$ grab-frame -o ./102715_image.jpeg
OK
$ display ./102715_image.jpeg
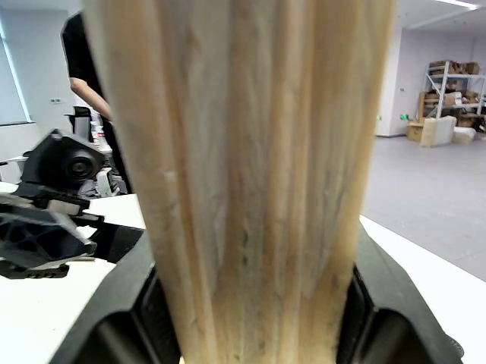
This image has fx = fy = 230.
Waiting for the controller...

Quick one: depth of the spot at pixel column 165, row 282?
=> It's roughly 5.7 cm from the lens.
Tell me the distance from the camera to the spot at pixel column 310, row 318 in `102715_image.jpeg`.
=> That's 6.0 cm.
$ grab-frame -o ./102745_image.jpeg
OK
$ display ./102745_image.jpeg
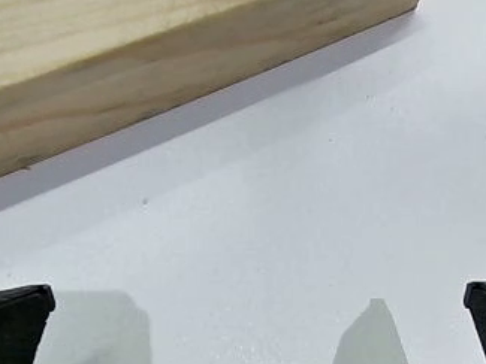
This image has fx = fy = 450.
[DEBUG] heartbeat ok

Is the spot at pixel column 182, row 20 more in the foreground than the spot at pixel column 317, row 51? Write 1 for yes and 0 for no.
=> 1
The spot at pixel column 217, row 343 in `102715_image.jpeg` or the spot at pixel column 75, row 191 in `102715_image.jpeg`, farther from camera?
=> The spot at pixel column 75, row 191 in `102715_image.jpeg` is further.
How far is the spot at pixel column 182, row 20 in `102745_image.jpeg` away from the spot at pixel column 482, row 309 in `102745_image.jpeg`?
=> It's about 10.5 cm.
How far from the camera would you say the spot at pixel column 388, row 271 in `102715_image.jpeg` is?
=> Estimated at 5.8 cm.
